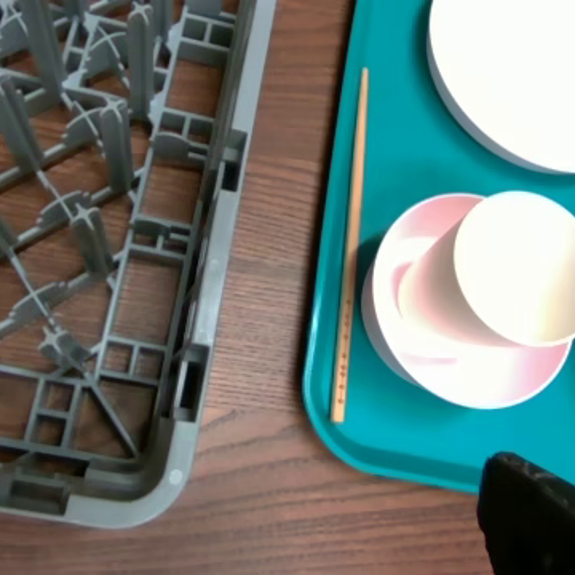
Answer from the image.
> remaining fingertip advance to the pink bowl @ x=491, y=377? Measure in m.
0.165 m ahead.
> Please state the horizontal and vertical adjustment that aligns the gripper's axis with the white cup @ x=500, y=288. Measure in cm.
Shift 12.4 cm right and 3.3 cm down.
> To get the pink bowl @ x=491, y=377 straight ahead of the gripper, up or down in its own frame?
Go down.
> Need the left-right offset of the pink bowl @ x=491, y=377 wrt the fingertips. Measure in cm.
Around 14.2 cm right.
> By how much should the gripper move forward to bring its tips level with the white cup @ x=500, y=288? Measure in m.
0.145 m ahead.
